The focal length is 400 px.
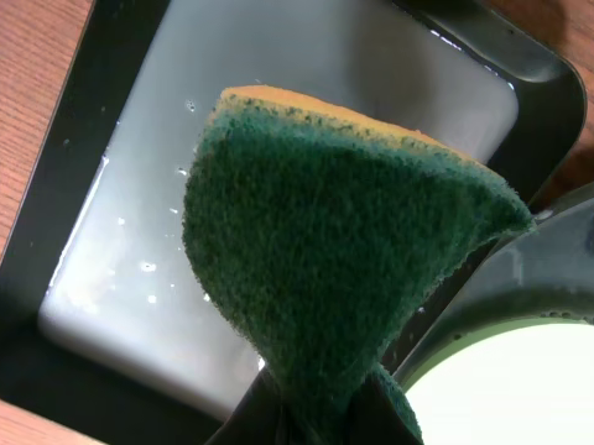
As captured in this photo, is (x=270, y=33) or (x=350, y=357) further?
(x=270, y=33)

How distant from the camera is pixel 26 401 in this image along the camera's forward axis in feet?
0.696

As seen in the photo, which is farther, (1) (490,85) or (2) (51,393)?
(2) (51,393)

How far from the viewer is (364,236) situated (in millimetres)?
69

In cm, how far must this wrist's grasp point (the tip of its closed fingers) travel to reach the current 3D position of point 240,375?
16.7

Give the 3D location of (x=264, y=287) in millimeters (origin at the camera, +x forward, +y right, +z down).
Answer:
(71, -6, 11)

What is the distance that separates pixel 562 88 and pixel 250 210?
15.3 centimetres

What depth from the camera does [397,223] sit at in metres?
0.069

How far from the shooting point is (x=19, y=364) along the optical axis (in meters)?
0.222

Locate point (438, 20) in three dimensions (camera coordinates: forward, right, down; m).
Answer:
(0.175, 0.063, -0.090)

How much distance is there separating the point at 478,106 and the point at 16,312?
259mm

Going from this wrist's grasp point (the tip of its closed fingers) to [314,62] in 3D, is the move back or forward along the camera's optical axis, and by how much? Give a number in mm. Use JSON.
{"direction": "forward", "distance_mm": 94}

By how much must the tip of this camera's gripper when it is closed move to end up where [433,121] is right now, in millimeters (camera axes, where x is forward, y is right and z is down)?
(99, 64, -83)

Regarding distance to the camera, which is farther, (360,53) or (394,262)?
(360,53)

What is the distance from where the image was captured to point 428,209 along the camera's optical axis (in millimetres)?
70

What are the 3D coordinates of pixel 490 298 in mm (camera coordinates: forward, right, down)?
(212, 105, 41)

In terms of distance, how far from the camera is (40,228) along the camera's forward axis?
0.637ft

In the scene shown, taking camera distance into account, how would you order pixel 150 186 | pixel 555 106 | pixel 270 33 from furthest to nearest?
pixel 150 186 > pixel 270 33 > pixel 555 106

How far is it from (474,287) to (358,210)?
0.170 meters

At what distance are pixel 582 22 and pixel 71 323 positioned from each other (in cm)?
31.2

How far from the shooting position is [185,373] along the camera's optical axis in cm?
24.8

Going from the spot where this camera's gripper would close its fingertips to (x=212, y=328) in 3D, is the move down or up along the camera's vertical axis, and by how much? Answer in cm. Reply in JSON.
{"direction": "down", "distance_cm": 2.8}

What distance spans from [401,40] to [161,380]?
9.23 inches

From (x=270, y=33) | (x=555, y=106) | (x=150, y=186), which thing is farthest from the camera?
(x=150, y=186)

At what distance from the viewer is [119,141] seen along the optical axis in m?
0.206

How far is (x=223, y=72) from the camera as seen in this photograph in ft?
0.633

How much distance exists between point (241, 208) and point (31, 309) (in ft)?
0.709
